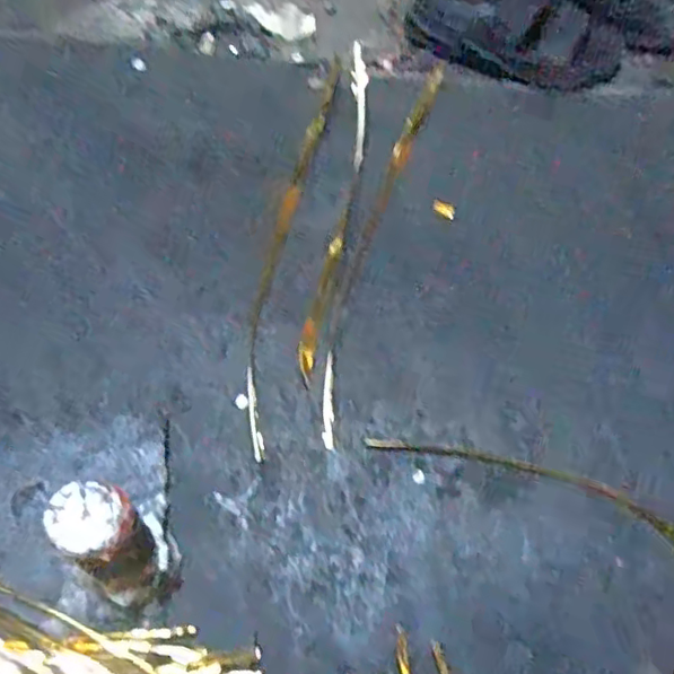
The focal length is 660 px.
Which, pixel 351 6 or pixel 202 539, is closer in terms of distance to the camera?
pixel 202 539

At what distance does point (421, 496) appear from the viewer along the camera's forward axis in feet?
1.949

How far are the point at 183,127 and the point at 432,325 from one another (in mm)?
357

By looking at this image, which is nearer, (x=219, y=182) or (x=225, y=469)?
(x=225, y=469)

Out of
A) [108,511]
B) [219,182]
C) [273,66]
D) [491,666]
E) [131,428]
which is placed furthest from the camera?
[273,66]

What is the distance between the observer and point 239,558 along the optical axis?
56.4cm

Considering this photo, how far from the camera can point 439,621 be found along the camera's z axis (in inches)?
21.63

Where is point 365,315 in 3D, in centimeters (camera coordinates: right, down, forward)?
(2.8, -2.1, 65.5)

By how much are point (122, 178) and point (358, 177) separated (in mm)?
249

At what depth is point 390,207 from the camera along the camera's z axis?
70.1cm

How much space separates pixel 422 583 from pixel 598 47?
66.7 centimetres

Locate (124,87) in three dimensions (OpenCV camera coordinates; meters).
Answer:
(-0.238, -0.280, 0.738)

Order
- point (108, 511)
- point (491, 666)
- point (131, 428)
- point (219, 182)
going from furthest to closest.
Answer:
point (219, 182) > point (131, 428) > point (491, 666) > point (108, 511)

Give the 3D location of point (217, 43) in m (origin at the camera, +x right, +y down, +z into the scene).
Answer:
(-0.149, -0.366, 0.818)

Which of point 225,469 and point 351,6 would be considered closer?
point 225,469

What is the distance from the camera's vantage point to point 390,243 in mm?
687

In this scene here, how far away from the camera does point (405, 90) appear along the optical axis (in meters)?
0.760

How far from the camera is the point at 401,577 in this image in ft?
1.854

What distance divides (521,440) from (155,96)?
0.546 m

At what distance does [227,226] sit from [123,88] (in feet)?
0.677

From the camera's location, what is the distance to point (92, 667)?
53.0cm

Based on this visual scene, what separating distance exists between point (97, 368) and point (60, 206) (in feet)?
0.558

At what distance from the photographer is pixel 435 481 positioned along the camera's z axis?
1.964ft
